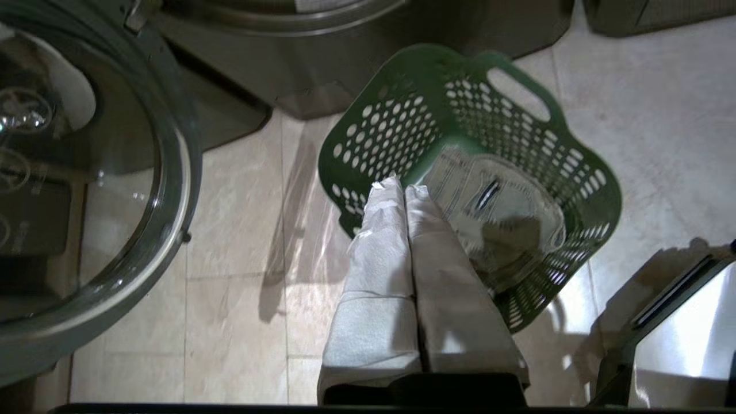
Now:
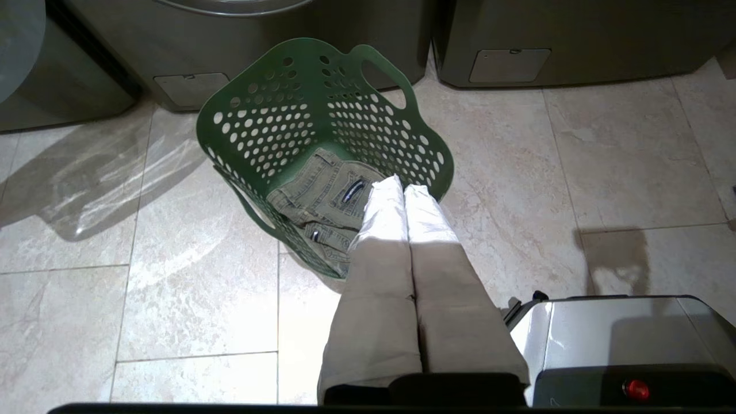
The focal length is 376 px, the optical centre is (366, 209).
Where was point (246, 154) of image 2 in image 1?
[370, 171]
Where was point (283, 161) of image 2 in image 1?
[408, 164]
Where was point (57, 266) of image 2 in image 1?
[233, 272]
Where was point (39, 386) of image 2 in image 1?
[238, 369]
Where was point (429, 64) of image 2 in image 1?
[576, 9]
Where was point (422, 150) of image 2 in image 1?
[574, 163]
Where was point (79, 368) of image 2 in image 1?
[261, 358]
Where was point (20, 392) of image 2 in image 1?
[227, 372]
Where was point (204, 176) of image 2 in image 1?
hidden
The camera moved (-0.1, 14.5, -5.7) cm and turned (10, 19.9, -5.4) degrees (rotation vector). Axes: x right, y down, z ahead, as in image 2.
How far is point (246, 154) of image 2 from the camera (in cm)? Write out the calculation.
In image 1: (370, 171)
Lens distortion: small
Without the rotation = (370, 171) rotated by (-10, -19.9, 5.4) degrees = (235, 231)
Disparity in y = 231 - 154 = 77 px
Pixels from centre = 231 - 209 = 22 px
Depth = (focal length * move down - pixels from centre * move ahead) / disparity = (376 * 14.5 - 22 * (-5.7)) / 77 = (5452 - (-125.4)) / 77 = 5577.4 / 77 = 72.4 cm
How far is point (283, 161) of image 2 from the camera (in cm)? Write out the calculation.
In image 1: (408, 164)
Lens distortion: small
Without the rotation = (408, 164) rotated by (-10, -19.9, 5.4) degrees = (277, 228)
Disparity in y = 228 - 161 = 67 px
Pixels from centre = 228 - 209 = 19 px
Depth = (focal length * move down - pixels from centre * move ahead) / disparity = (376 * 14.5 - 19 * (-5.7)) / 67 = (5452 - (-108.3)) / 67 = 5560.3 / 67 = 83.0 cm
